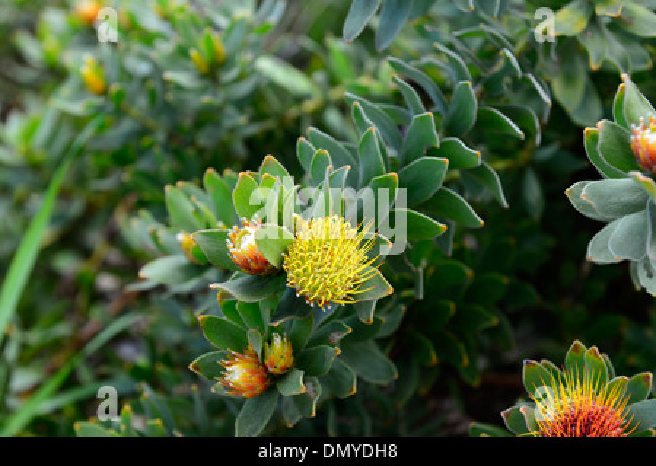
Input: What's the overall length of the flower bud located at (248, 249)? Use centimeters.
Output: 3.8 centimeters
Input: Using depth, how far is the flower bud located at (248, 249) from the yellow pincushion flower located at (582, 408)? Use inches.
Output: 9.7 inches
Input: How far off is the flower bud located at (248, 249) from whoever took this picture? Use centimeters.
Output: 64.1 centimeters
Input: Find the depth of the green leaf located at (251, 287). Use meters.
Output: 0.647 meters
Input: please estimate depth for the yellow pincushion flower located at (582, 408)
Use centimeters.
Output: 64.7 centimeters
